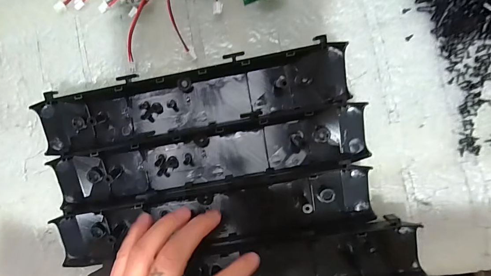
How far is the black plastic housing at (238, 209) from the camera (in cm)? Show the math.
Edges: (62, 240), (368, 193)
True size ≈ 27.4 cm
Apparent size = √((368 − 62)² + (240 − 193)²) = 310 px
Focal length ≈ 300 px
Distance = focal length × true size ÷ apparent size = 300 × 27.4 ÷ 310 = 26.5 cm
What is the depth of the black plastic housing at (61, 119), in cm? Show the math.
Edges: (45, 154), (346, 43)
True size ≈ 28.2 cm
Apparent size = √((346 − 45)² + (154 − 43)²) = 321 px
Distance = focal length × true size ÷ apparent size = 300 × 28.2 ÷ 321 = 26.4 cm
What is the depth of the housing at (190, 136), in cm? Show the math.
Edges: (57, 165), (366, 103)
True size ≈ 27.5 cm
Apparent size = √((366 − 57)² + (165 − 103)²) = 315 px
Distance = focal length × true size ÷ apparent size = 300 × 27.5 ÷ 315 = 26.2 cm
